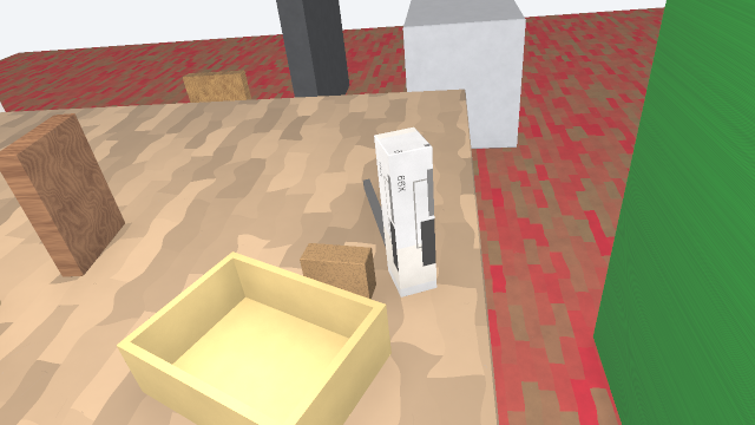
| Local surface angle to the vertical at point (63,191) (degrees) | 0 |
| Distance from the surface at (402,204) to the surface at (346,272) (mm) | 96 |
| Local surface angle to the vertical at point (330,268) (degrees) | 0 |
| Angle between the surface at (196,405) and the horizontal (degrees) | 90 |
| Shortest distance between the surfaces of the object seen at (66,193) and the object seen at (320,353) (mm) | 213 |
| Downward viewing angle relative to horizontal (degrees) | 33 |
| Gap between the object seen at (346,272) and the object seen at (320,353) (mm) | 28 |
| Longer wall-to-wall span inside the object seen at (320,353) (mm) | 166 |
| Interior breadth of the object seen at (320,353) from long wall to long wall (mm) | 121 |
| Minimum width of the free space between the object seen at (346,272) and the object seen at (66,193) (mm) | 290 |
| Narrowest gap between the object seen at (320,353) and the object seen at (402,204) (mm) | 68 |
